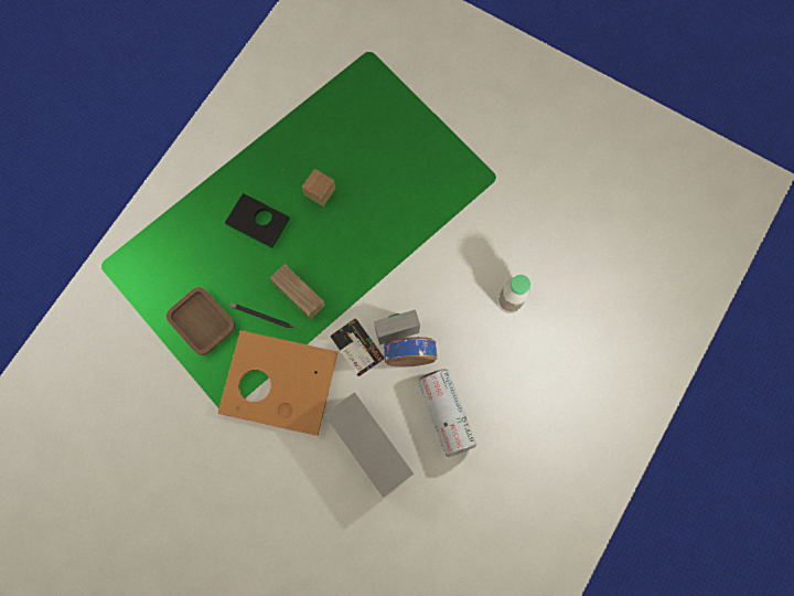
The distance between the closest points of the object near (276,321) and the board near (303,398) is 0.9 in.
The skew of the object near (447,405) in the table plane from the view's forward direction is 21°.
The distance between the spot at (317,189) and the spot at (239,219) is 5.7 in.
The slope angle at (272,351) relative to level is 0°.
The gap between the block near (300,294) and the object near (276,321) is 1.2 in.
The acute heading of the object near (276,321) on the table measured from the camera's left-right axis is 20°.
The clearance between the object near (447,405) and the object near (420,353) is 0.6 in.
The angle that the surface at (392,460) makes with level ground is 0°.
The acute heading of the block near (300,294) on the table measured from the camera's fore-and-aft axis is 47°.
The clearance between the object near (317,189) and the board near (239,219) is 2.0 in.
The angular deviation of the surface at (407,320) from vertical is 90°.
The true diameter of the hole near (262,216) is 1.2 in.
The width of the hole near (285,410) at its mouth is 1.0 in.
